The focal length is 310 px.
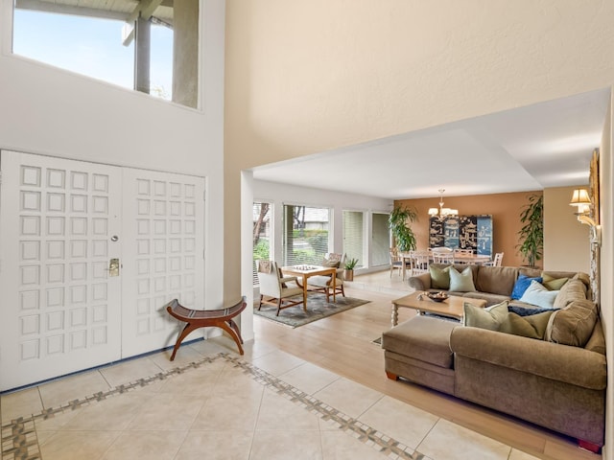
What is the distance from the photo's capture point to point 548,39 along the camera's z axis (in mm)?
1781

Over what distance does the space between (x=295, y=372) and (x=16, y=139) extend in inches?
126

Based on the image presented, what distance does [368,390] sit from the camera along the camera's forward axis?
268 cm

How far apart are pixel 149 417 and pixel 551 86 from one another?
3.43 metres

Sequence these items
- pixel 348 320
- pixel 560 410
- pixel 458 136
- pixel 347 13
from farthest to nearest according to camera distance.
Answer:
1. pixel 348 320
2. pixel 458 136
3. pixel 347 13
4. pixel 560 410

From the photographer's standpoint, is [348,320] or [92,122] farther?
[348,320]

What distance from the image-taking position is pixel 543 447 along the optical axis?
2021mm

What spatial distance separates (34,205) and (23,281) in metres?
0.65

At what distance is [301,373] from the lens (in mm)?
2996

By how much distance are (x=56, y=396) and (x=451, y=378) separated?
3.26 metres

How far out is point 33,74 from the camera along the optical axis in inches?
105

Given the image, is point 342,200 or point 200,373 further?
point 342,200

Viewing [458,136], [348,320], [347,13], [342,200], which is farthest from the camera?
[342,200]

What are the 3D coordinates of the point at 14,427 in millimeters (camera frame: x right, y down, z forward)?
(-2039, 1383, 2152)

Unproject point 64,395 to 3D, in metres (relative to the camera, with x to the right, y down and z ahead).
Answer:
(-2.01, 1.38, 2.56)

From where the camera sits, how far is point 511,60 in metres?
1.89

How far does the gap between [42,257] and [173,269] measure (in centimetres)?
117

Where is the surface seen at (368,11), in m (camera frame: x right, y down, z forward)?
(0.52, -1.83, 2.59)

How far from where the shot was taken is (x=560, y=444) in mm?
2053

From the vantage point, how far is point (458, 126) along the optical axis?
7.32ft

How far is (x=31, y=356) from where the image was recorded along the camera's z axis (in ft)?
8.77

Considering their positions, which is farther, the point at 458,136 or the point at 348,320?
the point at 348,320

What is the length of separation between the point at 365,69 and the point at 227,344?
10.8 feet
